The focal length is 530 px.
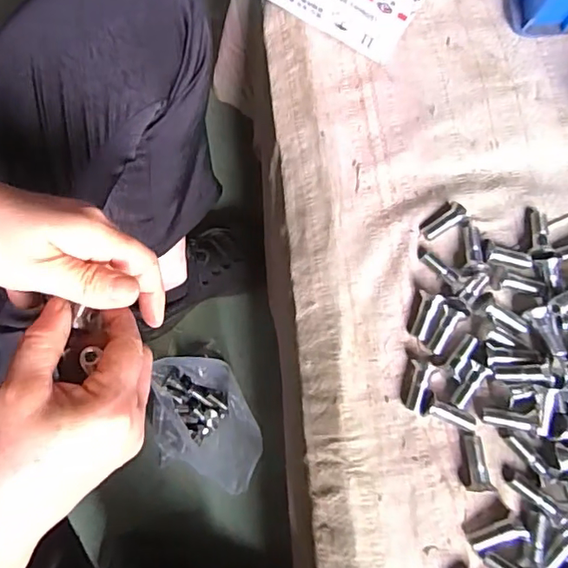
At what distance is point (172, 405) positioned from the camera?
65.2cm

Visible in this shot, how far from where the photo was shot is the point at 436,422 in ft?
1.339

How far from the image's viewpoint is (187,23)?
1.242 ft

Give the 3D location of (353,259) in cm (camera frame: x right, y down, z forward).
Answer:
(4.9, -2.2, 41.4)

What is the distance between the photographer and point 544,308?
41.4 cm

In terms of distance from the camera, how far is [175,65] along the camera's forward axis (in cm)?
38.3

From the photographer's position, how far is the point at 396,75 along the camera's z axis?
452mm

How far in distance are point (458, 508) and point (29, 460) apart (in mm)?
288

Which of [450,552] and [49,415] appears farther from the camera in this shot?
[450,552]

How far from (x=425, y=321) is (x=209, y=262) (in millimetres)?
285

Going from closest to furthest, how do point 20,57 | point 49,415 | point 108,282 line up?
1. point 49,415
2. point 108,282
3. point 20,57

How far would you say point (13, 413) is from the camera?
0.763 feet

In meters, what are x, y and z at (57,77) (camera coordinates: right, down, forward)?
(-0.169, -0.154, 0.356)

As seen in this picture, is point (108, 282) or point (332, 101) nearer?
point (108, 282)

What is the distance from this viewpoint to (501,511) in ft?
1.310

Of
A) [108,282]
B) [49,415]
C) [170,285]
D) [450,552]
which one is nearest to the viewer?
[49,415]

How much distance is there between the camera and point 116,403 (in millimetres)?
244

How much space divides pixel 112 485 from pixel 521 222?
21.46 inches

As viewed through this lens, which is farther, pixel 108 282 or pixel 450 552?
pixel 450 552

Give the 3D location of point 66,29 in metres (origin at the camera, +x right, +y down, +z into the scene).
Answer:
(-0.161, -0.188, 0.349)

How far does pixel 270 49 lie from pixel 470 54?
0.173 metres

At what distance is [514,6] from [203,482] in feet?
1.997

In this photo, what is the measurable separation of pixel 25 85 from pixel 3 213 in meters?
0.174
